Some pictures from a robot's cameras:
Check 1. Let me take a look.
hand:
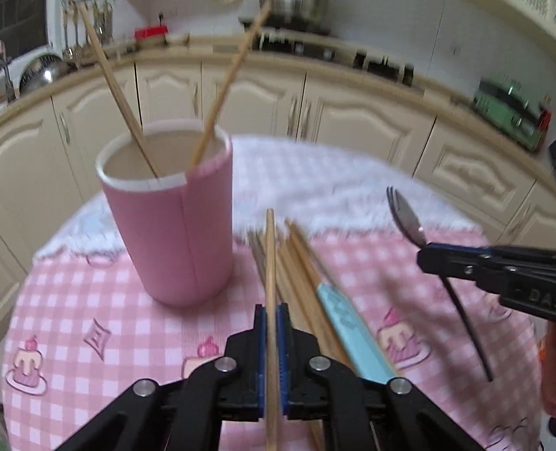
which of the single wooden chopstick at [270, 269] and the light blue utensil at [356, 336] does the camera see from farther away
Between the light blue utensil at [356, 336] and the single wooden chopstick at [270, 269], the one that lies farther from the camera is the light blue utensil.
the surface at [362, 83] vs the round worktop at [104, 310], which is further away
Of the surface at [362, 83] and the round worktop at [104, 310], the more remote from the camera is the surface at [362, 83].
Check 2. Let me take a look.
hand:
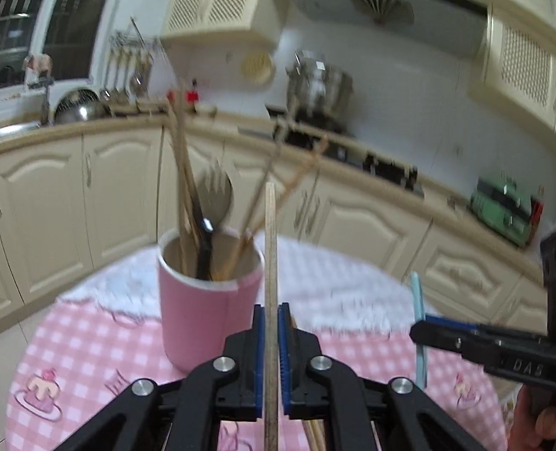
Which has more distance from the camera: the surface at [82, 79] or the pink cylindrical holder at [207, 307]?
In terms of distance to the camera, between the pink cylindrical holder at [207, 307] and the surface at [82, 79] the larger belongs to the surface at [82, 79].
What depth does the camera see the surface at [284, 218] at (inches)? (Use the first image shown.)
The surface at [284, 218] sits 10.2 in from the camera.
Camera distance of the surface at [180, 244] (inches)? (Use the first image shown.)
The camera depth at the surface at [180, 244] is 5.4 in.
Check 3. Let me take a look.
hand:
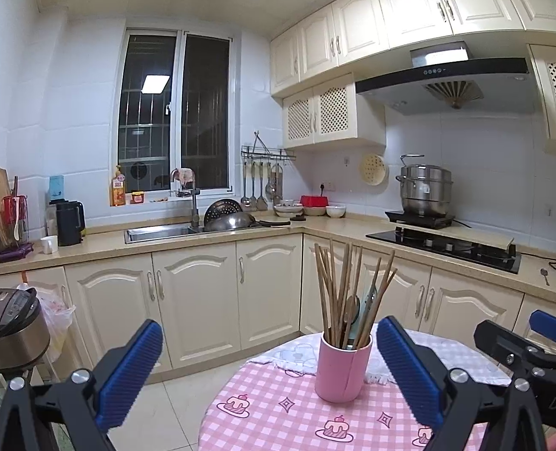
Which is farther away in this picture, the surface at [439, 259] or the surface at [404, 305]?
Ranking the surface at [439, 259] and the surface at [404, 305] by depth, the farther comes out as the surface at [404, 305].
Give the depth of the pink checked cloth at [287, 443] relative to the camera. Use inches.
Seen from the camera, the pink checked cloth at [287, 443] lies at a depth of 10.3 in.
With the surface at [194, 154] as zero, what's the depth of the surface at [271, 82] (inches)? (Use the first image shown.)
The distance from the camera to the surface at [271, 82] exceeds that to the surface at [194, 154] by 23.7 in.
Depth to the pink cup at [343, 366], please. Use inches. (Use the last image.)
The pink cup at [343, 366] has a depth from the camera of 12.9 in.
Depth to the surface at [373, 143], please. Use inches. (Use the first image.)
The surface at [373, 143] is at a depth of 29.3 in.
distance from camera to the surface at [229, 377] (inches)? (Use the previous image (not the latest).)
Looking through the camera, the surface at [229, 377] is about 2.7 in away.
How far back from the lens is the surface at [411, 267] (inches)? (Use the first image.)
Seen from the camera, the surface at [411, 267] lies at a depth of 9.2 in.
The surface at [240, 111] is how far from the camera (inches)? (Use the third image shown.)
Looking through the camera, the surface at [240, 111] is about 71.5 in away.
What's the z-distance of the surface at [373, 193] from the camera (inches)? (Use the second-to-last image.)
The estimated depth of the surface at [373, 193] from the camera is 30.9 in.
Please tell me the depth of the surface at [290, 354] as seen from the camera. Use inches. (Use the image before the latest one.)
The depth of the surface at [290, 354] is 3.2 in.
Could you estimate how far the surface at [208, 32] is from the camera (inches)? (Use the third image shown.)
The distance from the camera to the surface at [208, 32] is 63.2 in.
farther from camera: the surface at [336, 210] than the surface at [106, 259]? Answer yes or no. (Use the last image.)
Yes
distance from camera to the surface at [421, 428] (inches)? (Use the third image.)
The image puts the surface at [421, 428] at a depth of 10.0 in.
